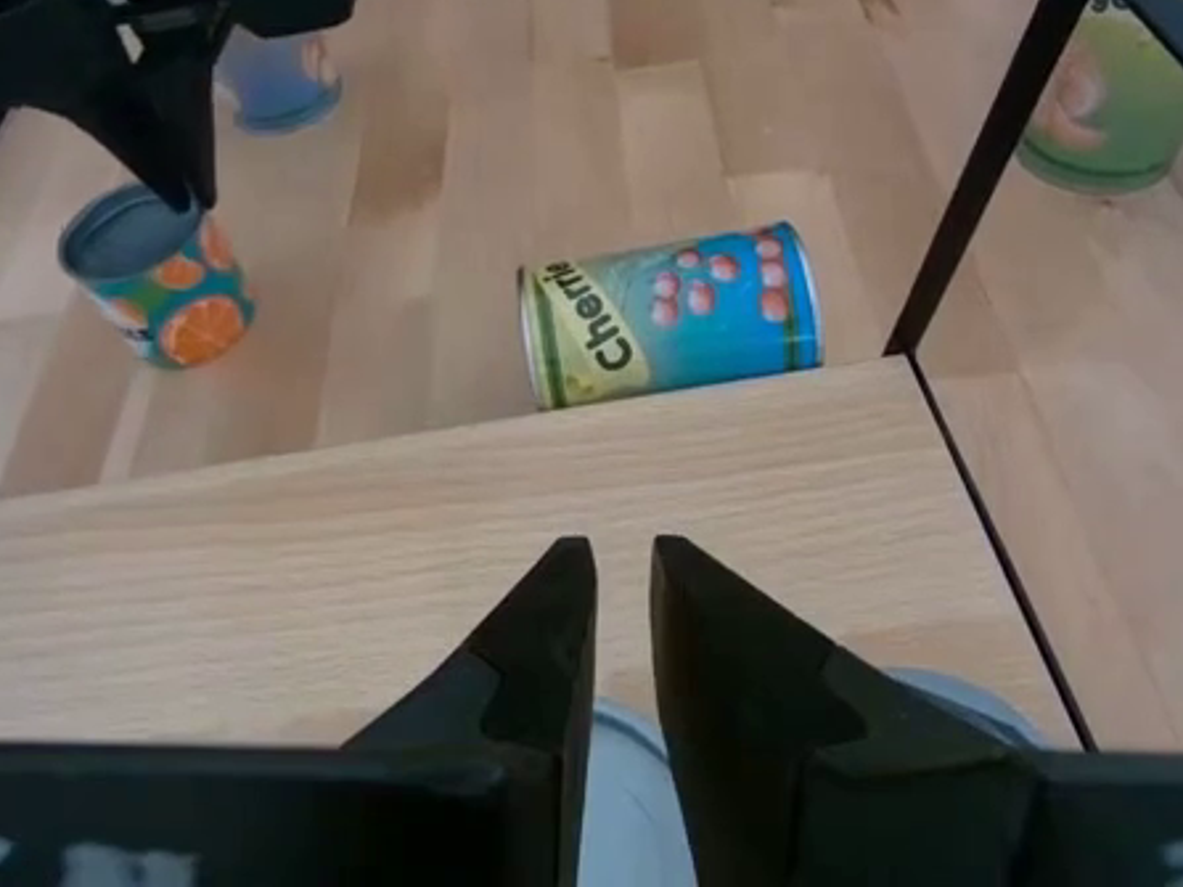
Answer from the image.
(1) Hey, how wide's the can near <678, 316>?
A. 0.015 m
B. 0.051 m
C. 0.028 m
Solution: B
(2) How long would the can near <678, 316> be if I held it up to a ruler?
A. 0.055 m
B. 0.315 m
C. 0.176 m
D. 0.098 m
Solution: D
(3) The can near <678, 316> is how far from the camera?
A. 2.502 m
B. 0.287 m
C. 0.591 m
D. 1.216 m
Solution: B
